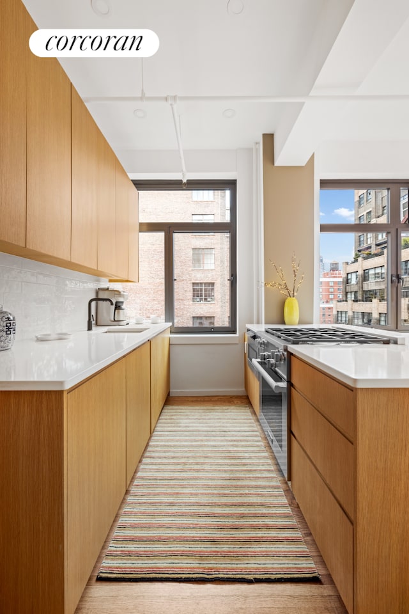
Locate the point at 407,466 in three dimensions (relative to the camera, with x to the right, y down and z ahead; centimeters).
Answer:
(63, 49, 102)

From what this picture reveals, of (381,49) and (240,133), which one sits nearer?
(381,49)

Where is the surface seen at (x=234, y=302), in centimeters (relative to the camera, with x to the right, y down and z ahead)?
(38, -5, 414)

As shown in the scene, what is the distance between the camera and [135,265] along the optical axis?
3.59m

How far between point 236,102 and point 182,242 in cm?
178

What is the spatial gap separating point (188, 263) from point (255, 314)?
3.50ft

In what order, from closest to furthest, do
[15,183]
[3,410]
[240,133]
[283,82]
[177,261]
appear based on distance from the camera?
[3,410], [15,183], [283,82], [240,133], [177,261]

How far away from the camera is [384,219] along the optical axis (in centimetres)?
385

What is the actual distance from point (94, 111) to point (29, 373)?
9.42 ft

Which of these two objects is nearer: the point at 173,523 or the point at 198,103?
the point at 173,523

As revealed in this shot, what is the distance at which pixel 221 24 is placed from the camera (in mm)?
2049

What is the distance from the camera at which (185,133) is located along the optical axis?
3.50 m

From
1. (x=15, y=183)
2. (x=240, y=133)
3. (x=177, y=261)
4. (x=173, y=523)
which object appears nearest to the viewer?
(x=15, y=183)

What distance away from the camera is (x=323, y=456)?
1.31 m

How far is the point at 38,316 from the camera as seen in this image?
210 centimetres

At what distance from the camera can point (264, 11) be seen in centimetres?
196

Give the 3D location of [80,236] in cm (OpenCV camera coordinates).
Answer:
(-73, -41, 193)

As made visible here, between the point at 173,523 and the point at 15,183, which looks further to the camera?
the point at 173,523

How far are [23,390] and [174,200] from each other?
354 cm

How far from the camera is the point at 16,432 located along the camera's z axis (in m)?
0.98

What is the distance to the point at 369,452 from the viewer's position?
40.3 inches

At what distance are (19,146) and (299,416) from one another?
5.62ft

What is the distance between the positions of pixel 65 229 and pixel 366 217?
11.3 feet
